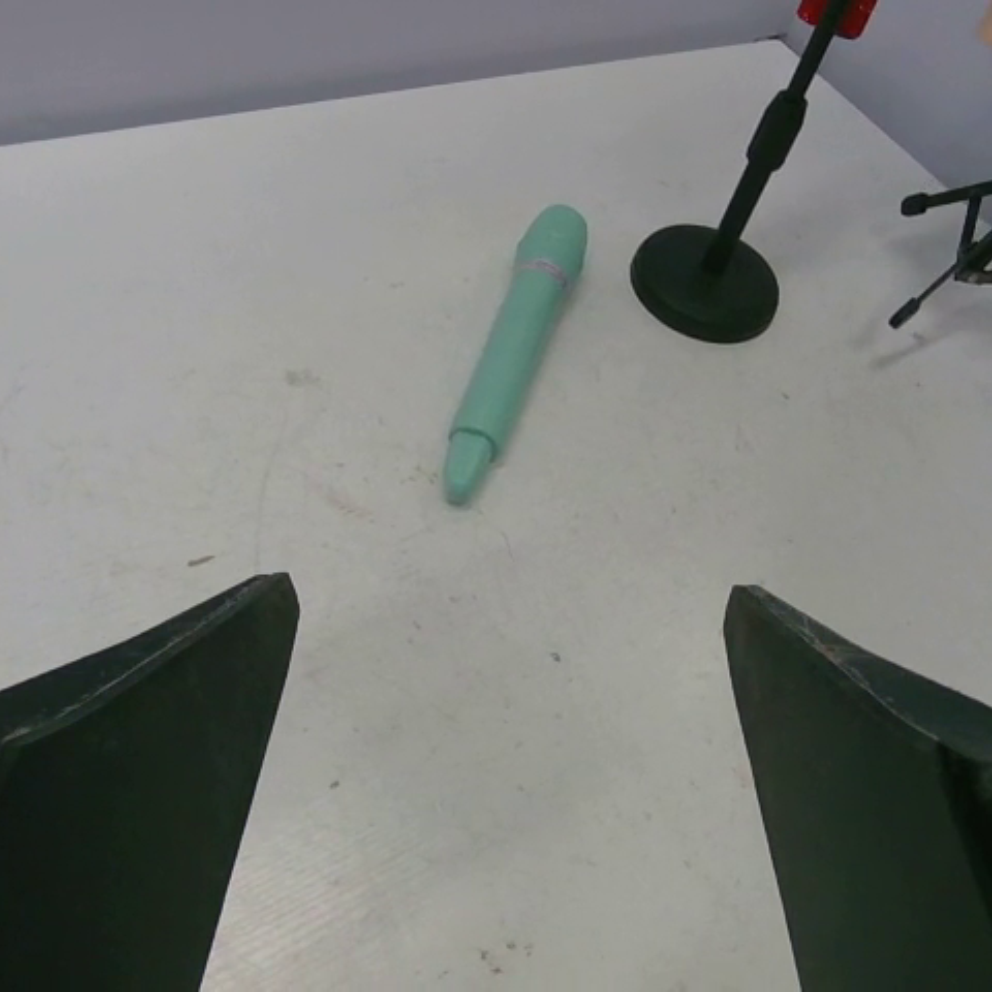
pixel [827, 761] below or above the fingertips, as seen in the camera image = below
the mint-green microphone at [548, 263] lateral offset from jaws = right by 0.009 meters
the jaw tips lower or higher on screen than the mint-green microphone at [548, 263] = lower
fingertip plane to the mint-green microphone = 0.364 meters
